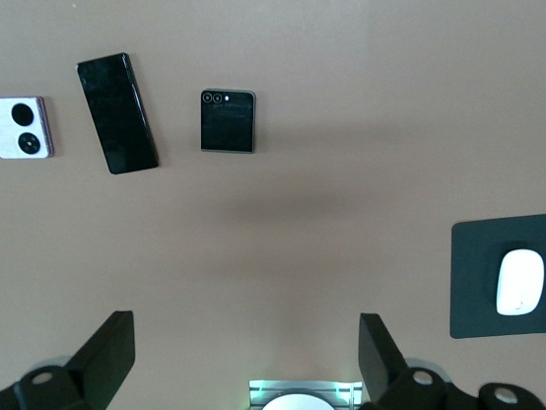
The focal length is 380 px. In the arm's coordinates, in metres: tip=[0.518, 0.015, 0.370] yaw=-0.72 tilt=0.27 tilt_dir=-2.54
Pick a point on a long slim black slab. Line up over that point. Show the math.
Long slim black slab: pixel (116, 113)
Where the gripper would land: (282, 129)
Error right in the image ~ -0.223 m
Error up in the image ~ 0.024 m
Image right, in the arm's axes = (cos(yaw), sin(yaw)) = (cos(-0.72), sin(-0.72)) = (0.752, -0.659)
Image up, in the arm's axes = (-sin(yaw), cos(yaw)) = (0.659, 0.752)
Move = error right * image right + error up * image up = -0.223 * (0.752, -0.659) + 0.024 * (0.659, 0.752) = (-0.152, 0.165) m
New position = tip + move = (0.518, 0.015) + (-0.152, 0.165) = (0.366, 0.180) m
Distance to move = sqrt((-0.152)**2 + 0.165**2) = 0.224 m
Lined up to begin with (within 0.02 m)? 0.224 >= 0.02, so no
